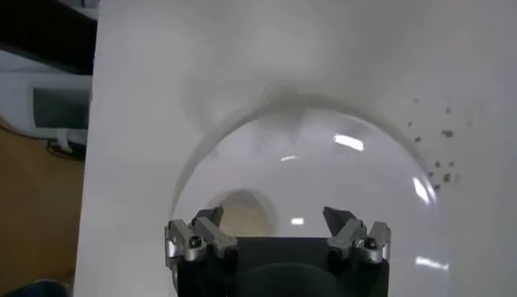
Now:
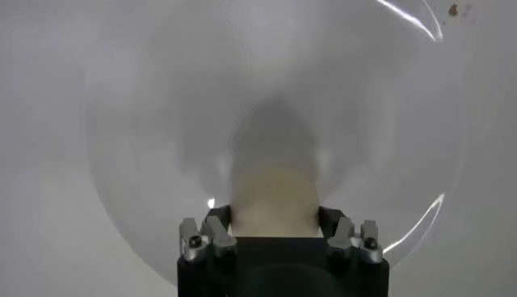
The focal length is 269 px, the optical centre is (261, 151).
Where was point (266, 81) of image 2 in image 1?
[305, 212]
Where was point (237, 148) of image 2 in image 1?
hidden
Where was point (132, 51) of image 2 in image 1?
[212, 181]
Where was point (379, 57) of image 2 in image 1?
[390, 207]
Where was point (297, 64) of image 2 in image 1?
[329, 203]
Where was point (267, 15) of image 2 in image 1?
[313, 166]
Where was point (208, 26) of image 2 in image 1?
[269, 168]
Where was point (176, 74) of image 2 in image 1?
[240, 200]
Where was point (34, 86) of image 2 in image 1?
[131, 190]
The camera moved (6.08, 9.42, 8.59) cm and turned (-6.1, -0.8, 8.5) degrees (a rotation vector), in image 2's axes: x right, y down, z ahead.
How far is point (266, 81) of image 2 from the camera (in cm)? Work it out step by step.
In image 1: (305, 212)
Lens distortion: small
With the camera's turn undone = (305, 212) rotated by (6.1, 0.8, -8.5) degrees = (314, 175)
Disparity in y = 175 − 81 = 94 px
Pixels from centre = 175 − 151 = 24 px
Depth = (focal length × move down − pixels from centre × move ahead) / disparity = (269 × 9.42 − 24 × 8.59) / 94 = (2533.98 − 206.16) / 94 = 2327.82 / 94 = 24.8 cm
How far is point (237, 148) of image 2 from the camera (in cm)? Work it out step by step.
In image 1: hidden, so can't triangulate
Estimated depth ≈ 24.6 cm
